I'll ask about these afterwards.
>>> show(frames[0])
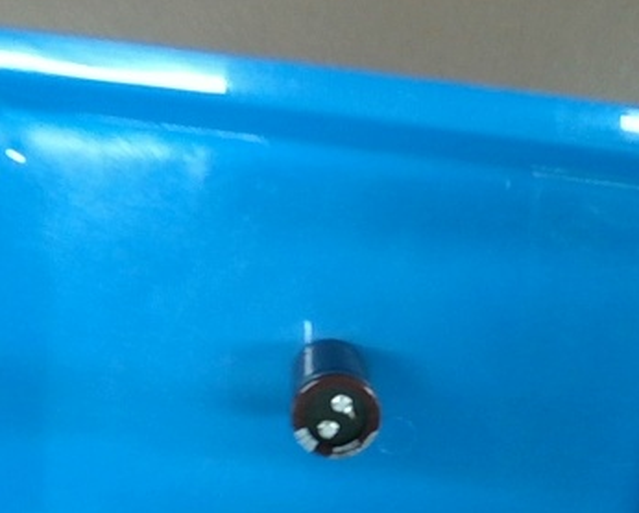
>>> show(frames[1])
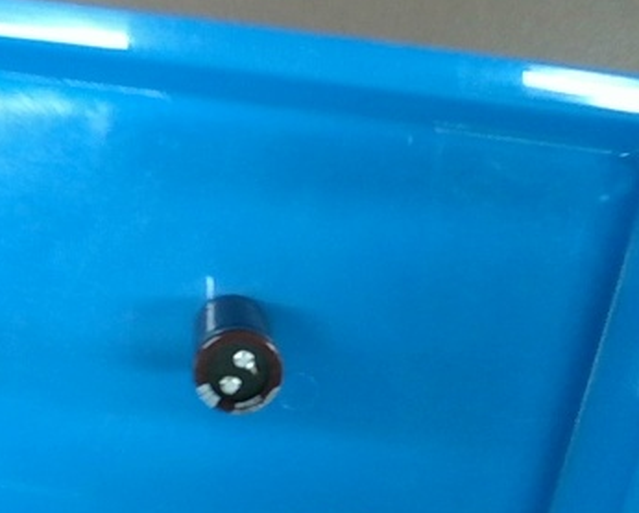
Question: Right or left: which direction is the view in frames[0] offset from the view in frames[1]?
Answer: left

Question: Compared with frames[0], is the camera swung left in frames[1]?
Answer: no

